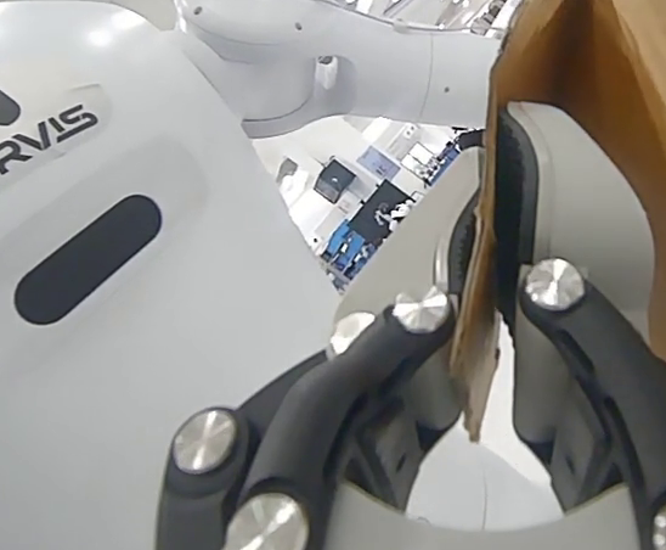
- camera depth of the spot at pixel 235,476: 7.7 centimeters
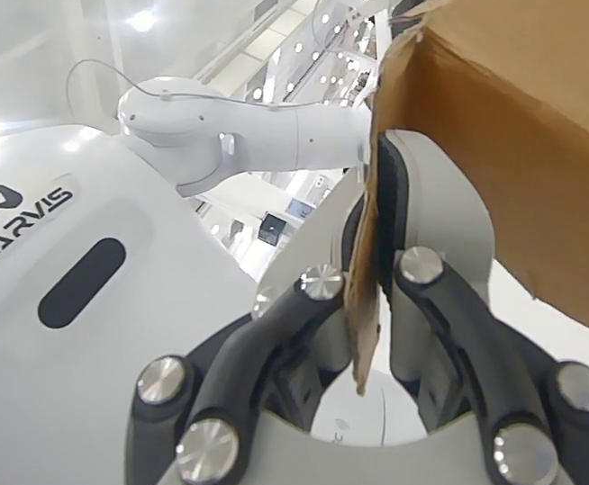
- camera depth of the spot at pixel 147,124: 48.7 centimeters
